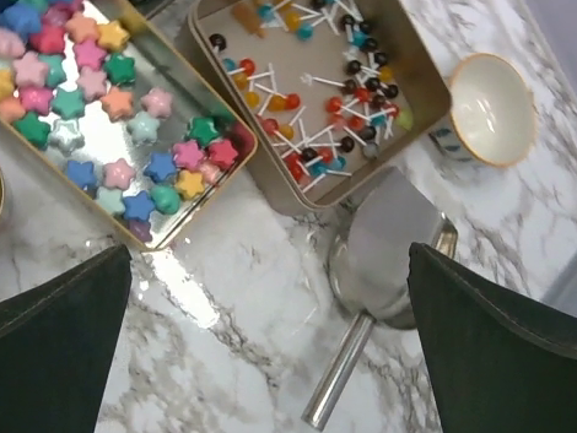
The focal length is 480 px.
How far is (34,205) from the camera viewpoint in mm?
337

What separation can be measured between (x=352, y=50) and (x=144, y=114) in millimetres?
212

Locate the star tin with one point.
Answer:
(87, 92)

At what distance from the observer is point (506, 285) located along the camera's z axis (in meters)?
0.52

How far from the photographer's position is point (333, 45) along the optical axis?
1.463 ft

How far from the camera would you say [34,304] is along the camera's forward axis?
98 millimetres

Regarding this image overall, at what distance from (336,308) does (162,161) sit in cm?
19.7

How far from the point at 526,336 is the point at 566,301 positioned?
0.58 m

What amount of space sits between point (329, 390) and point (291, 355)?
1.92 inches

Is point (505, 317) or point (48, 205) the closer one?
point (505, 317)

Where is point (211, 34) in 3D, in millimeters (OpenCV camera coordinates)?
(-64, -150, 391)

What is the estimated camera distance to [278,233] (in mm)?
412

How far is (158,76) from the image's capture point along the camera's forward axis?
37.3cm

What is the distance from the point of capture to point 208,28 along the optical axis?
1.297 ft

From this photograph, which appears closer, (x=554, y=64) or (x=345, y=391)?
(x=345, y=391)

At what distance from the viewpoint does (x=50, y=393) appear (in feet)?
0.33

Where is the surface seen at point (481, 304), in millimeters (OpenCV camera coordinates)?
(38, 18, 97)

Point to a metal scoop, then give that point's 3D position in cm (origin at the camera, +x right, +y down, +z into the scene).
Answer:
[381,252], at (8.6, 3.3, 45.4)
